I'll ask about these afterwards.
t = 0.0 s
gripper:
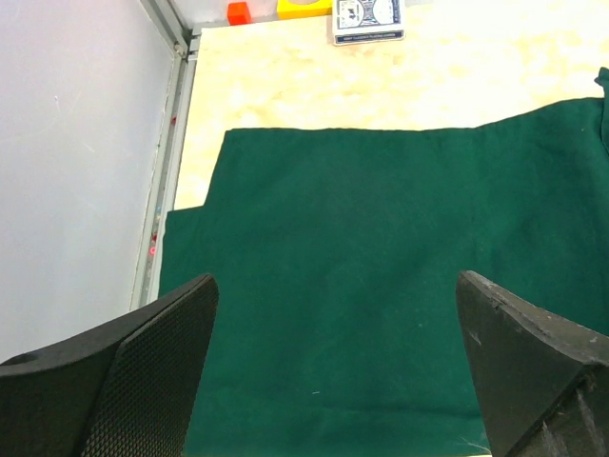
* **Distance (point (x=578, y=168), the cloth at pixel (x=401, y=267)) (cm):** 17.5
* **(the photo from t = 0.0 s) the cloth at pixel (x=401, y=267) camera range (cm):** 38.4
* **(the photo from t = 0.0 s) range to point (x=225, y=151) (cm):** 48.2
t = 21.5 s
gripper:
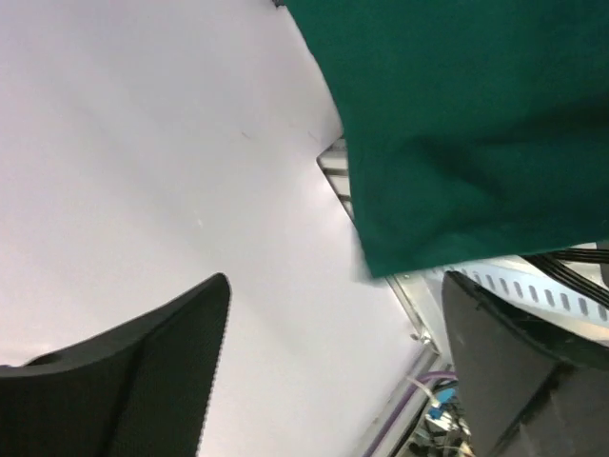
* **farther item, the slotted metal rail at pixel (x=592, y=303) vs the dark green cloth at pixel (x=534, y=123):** slotted metal rail
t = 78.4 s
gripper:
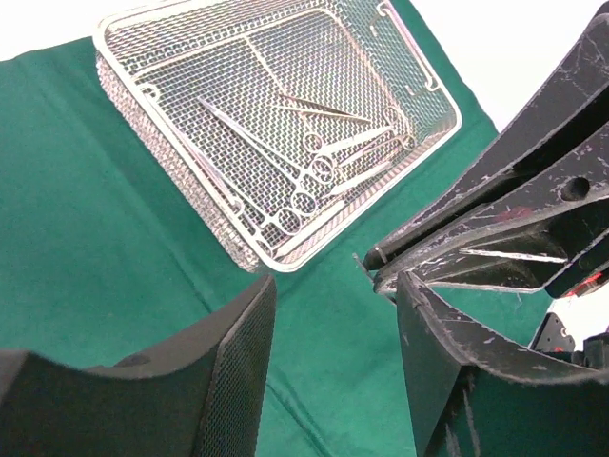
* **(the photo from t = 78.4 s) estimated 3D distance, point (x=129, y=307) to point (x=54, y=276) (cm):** 5.8
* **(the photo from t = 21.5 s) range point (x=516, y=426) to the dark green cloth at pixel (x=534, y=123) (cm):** 14.5
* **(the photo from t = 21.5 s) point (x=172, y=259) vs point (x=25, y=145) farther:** point (x=172, y=259)
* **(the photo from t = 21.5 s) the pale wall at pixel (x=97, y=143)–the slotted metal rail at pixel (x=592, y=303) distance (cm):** 31.8
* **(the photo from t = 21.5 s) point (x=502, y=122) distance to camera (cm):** 19.2
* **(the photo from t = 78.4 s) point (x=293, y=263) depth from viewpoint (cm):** 34.6
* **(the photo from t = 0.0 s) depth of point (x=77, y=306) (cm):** 39.8
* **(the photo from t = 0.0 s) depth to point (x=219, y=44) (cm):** 55.9
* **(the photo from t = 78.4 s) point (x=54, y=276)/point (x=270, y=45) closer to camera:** point (x=54, y=276)
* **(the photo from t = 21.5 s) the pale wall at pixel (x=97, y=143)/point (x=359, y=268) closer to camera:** pale wall at pixel (x=97, y=143)
